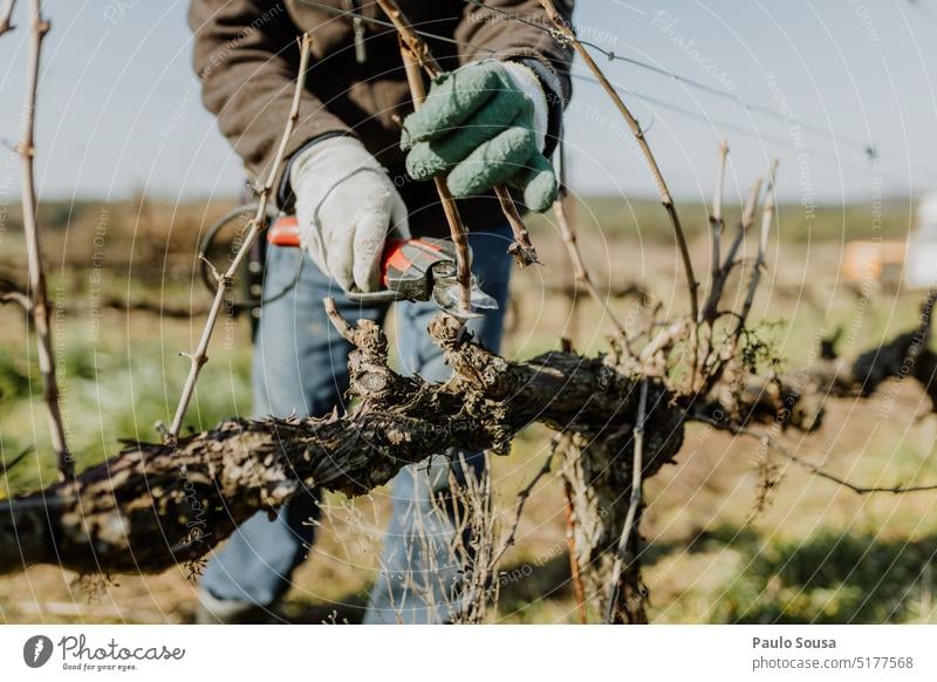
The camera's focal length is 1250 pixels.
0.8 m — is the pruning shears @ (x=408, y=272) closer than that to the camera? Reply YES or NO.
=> NO
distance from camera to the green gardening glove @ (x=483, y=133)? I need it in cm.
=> 120.6 cm
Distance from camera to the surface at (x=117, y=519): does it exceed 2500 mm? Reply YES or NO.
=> NO
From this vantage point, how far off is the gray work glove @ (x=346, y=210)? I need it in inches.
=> 53.1 in
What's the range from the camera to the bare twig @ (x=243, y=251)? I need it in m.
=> 1.302 m
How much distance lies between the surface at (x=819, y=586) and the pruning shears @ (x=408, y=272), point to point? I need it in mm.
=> 1068 mm
